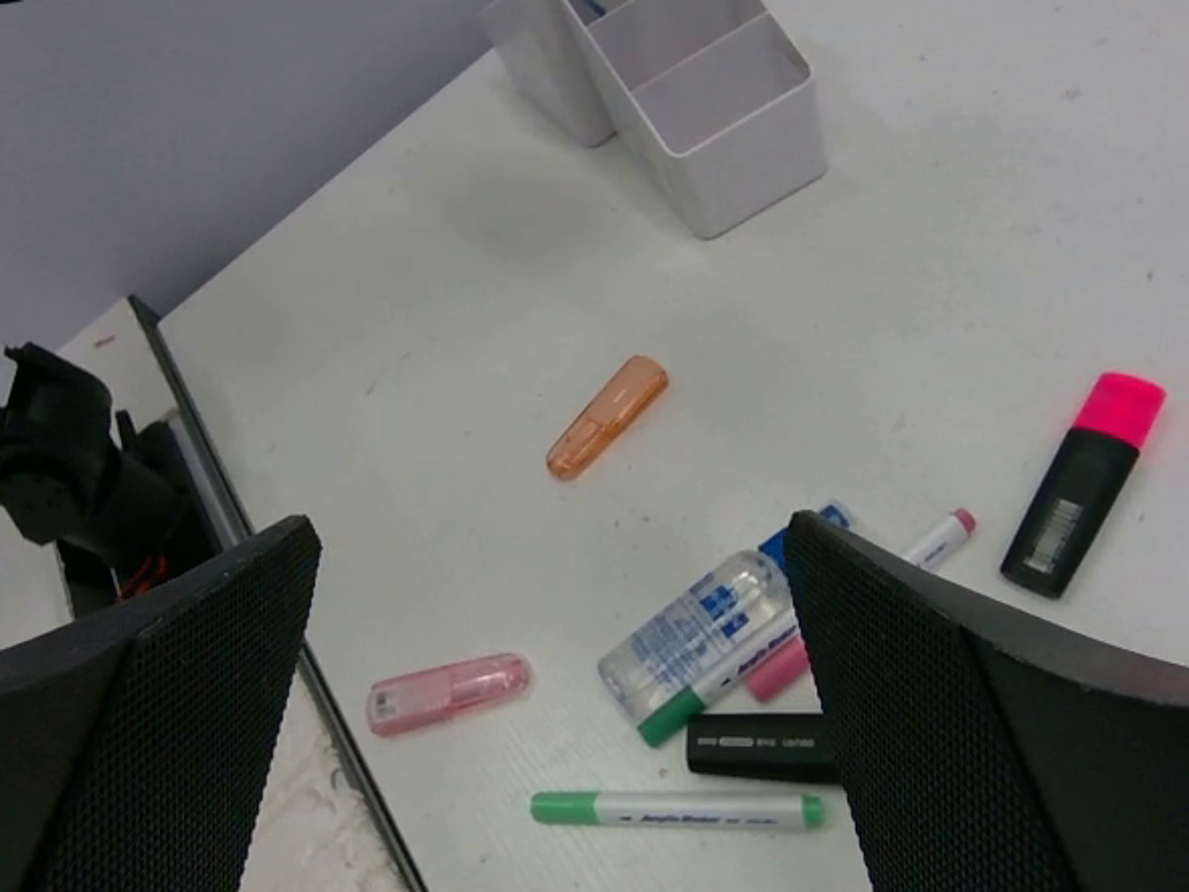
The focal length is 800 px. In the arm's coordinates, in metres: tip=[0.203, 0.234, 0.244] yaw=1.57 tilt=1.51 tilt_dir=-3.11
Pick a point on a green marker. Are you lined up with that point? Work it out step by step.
Green marker: pixel (682, 808)
Where the gripper would land if lowered vertically: (770, 765)
Offset right in the picture ≈ -0.038 m
Offset up in the picture ≈ -0.013 m
Picture right, in the arm's axes = (cos(yaw), sin(yaw)) = (cos(1.57), sin(1.57)) = (0.001, 1.000)
Picture up, in the arm's axes = (-sin(yaw), cos(yaw)) = (-1.000, 0.001)
Move = offset right × picture right + offset up × picture up = -0.038 × (0.001, 1.000) + (-0.013) × (-1.000, 0.001) = (0.013, -0.038) m
New position = tip + move = (0.203, 0.234) + (0.013, -0.038) = (0.216, 0.196) m
Length of the move = √(0.013² + (-0.038)²) = 0.040 m
Lined up (within 0.02 m)? 0.040 ≥ 0.02, so no
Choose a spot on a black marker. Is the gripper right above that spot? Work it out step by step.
Black marker: pixel (763, 743)
Where the gripper would land if lowered vertically: (770, 765)
Offset right in the picture ≈ -0.001 m
Offset up in the picture ≈ 0.008 m
Picture right, in the arm's axes = (cos(yaw), sin(yaw)) = (cos(1.57), sin(1.57)) = (0.001, 1.000)
Picture up, in the arm's axes = (-sin(yaw), cos(yaw)) = (-1.000, 0.001)
Move = offset right × picture right + offset up × picture up = -0.001 × (0.001, 1.000) + 0.008 × (-1.000, 0.001) = (-0.008, -0.001) m
New position = tip + move = (0.203, 0.234) + (-0.008, -0.001) = (0.195, 0.233) m
Length of the move = √((-0.008)² + (-0.001)²) = 0.008 m
Lined up (within 0.02 m)? 0.008 < 0.02, so yes
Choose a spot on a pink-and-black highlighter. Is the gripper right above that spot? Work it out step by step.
Pink-and-black highlighter: pixel (1086, 482)
Where the gripper would land if lowered vertically: (770, 765)
Offset right in the picture ≈ 0.145 m
Offset up in the picture ≈ 0.096 m
Picture right, in the arm's axes = (cos(yaw), sin(yaw)) = (cos(1.57), sin(1.57)) = (0.001, 1.000)
Picture up, in the arm's axes = (-sin(yaw), cos(yaw)) = (-1.000, 0.001)
Move = offset right × picture right + offset up × picture up = 0.145 × (0.001, 1.000) + 0.096 × (-1.000, 0.001) = (-0.096, 0.145) m
New position = tip + move = (0.203, 0.234) + (-0.096, 0.145) = (0.107, 0.379) m
Length of the move = √((-0.096)² + 0.145²) = 0.174 m
Lined up (within 0.02 m)? 0.174 ≥ 0.02, so no
